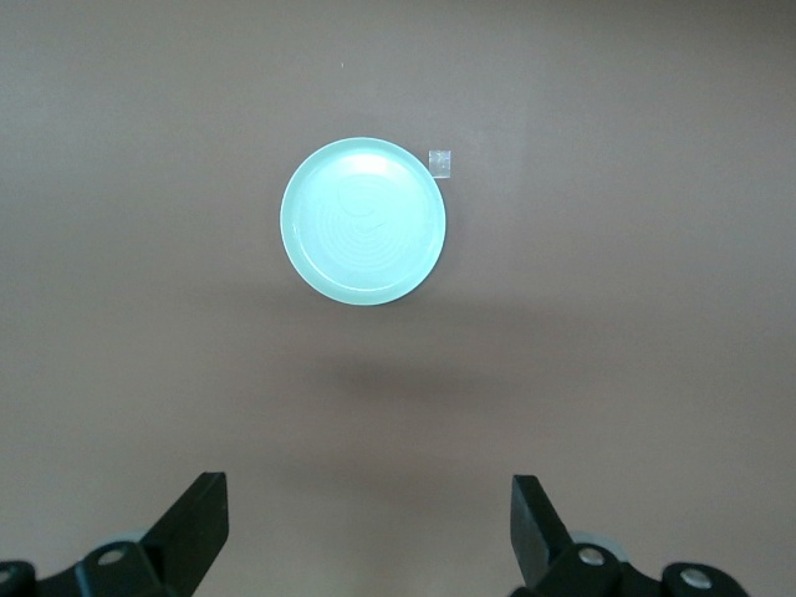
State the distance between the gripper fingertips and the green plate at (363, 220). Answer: About 41.7 centimetres straight-line.
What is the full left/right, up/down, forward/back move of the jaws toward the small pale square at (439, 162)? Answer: 5.2 centimetres to the right, 18.6 centimetres up and 38.9 centimetres forward from the fingertips.
